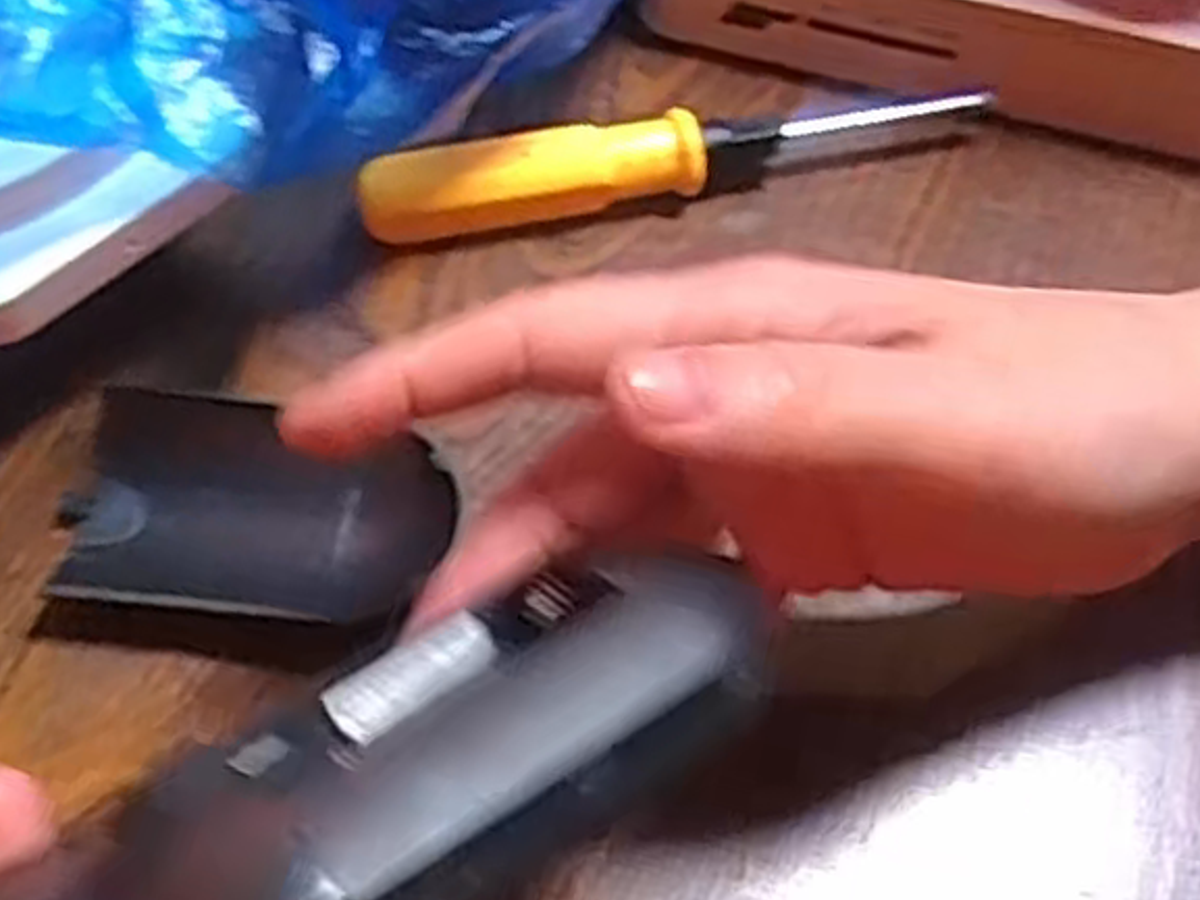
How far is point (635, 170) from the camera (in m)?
0.331
